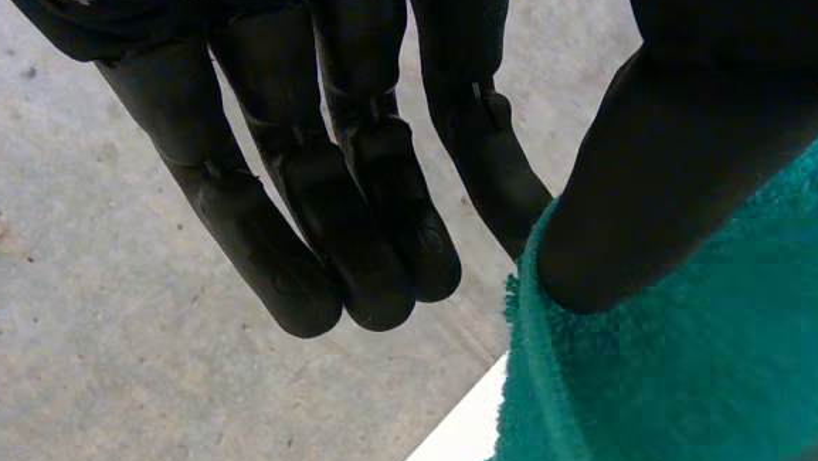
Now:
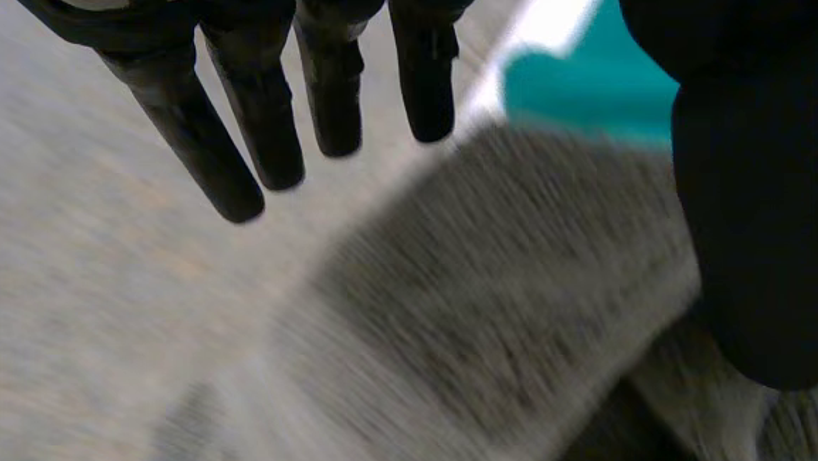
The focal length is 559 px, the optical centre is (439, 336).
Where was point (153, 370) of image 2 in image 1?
out of view
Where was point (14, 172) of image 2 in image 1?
[59, 392]
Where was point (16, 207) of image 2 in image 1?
[48, 420]
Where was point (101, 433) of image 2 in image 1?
out of view
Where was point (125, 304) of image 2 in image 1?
out of view
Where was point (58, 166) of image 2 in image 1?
[97, 393]
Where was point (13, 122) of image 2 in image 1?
[75, 354]
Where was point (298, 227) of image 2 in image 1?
out of view
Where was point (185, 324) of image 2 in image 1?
out of view
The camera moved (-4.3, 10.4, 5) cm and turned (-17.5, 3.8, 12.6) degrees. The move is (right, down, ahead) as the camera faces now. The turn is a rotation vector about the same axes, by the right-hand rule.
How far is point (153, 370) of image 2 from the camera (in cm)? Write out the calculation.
In image 1: out of view, so can't triangulate
Depth by eye ≈ 48.8 cm
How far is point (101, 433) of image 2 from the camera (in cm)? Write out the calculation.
In image 1: out of view, so can't triangulate
Depth by eye ≈ 48.1 cm
